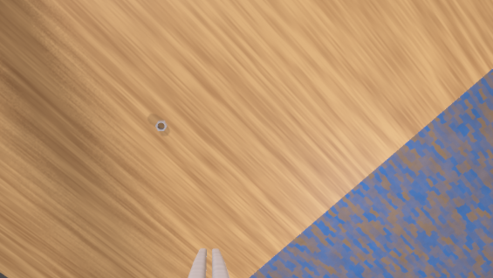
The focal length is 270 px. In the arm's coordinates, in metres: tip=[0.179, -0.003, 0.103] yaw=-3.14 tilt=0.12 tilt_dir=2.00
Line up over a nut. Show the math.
Nut: at (160, 121)
Going straight down, the gripper lands at: (204, 145)
Error right in the image ≈ -0.042 m
Error up in the image ≈ 0.025 m
Image right, in the arm's axes = (cos(yaw), sin(yaw)) = (cos(-3.14), sin(-3.14)) = (-1.000, -0.002)
Image up, in the arm's axes = (-sin(yaw), cos(yaw)) = (0.002, -1.000)
Move = error right × image right + error up × image up = -0.042 × (-1.000, -0.002) + 0.025 × (0.002, -1.000) = (0.042, -0.025) m
New position = tip + move = (0.179, -0.003) + (0.042, -0.025) = (0.221, -0.028) m
Distance to move = √(0.042² + (-0.025)²) = 0.049 m
Lined up already (within 0.02 m)? 0.049 ≥ 0.02, so no
